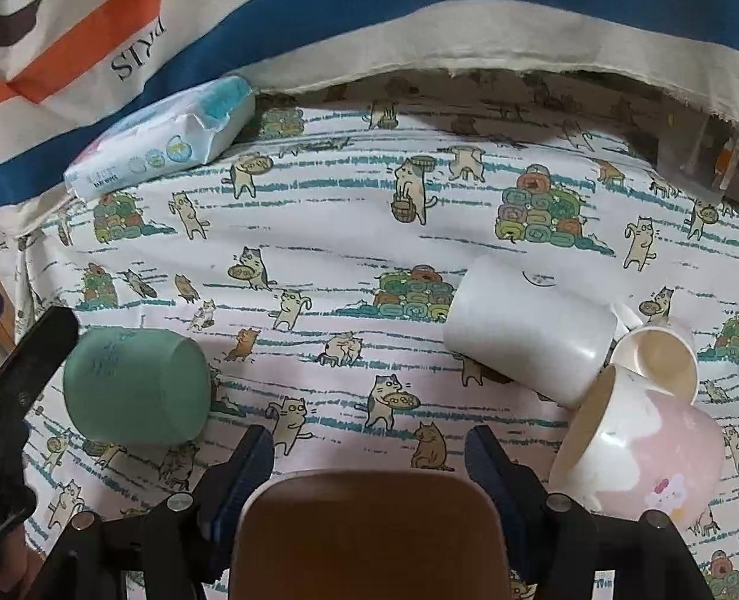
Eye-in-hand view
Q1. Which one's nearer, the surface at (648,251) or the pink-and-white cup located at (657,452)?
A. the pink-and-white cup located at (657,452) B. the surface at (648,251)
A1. A

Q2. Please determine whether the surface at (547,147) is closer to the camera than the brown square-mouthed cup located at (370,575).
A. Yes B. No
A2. B

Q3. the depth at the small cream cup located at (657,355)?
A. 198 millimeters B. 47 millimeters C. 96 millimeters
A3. A

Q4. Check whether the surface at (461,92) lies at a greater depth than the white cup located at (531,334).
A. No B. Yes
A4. B

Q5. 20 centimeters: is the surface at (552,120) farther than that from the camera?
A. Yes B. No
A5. A

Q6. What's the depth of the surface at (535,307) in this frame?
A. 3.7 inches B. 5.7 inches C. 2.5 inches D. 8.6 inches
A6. D

